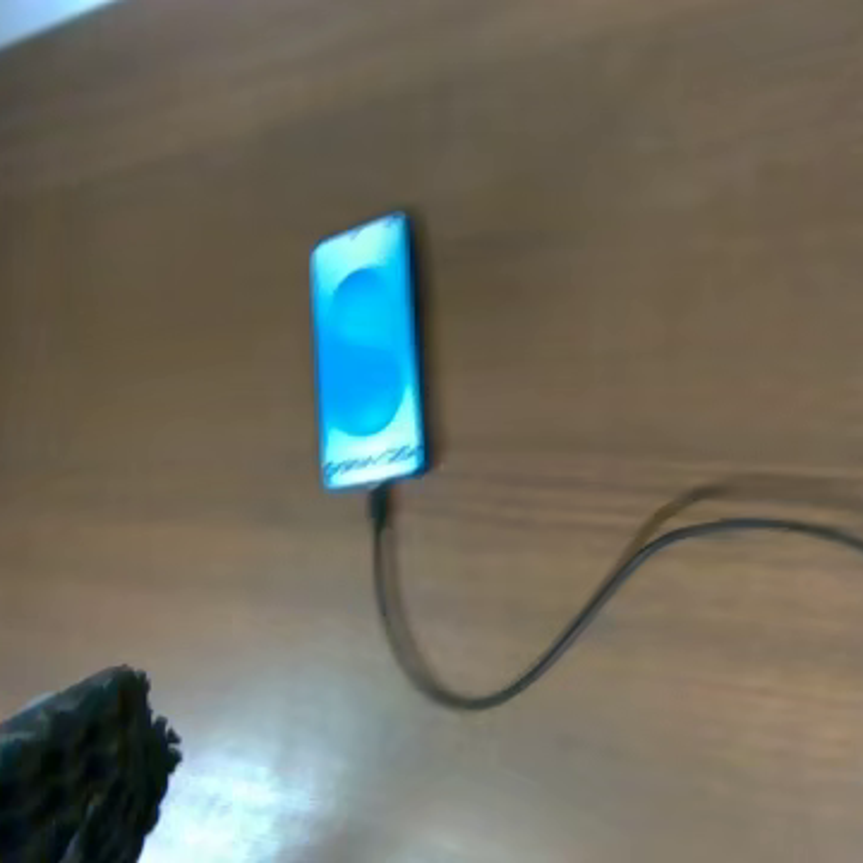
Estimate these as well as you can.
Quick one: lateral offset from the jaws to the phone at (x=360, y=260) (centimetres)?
10.7 left
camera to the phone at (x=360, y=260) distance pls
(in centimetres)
47.5
